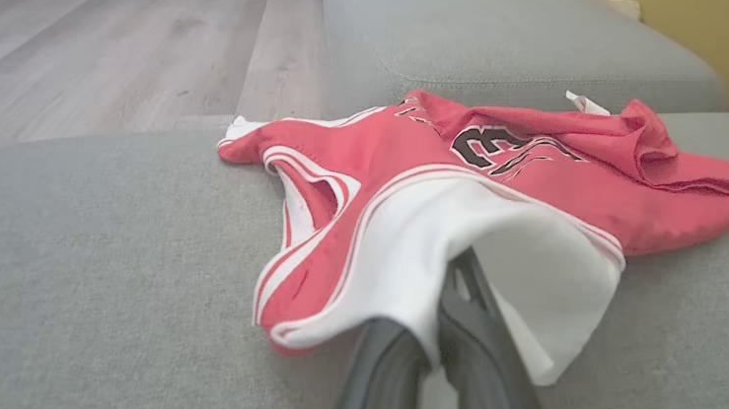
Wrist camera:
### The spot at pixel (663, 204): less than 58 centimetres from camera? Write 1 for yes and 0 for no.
1

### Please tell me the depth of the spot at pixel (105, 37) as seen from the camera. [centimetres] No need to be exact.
174 centimetres

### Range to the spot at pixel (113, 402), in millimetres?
203 millimetres

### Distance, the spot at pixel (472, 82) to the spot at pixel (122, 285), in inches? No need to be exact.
19 inches

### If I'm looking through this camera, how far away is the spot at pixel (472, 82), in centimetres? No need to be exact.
61 centimetres

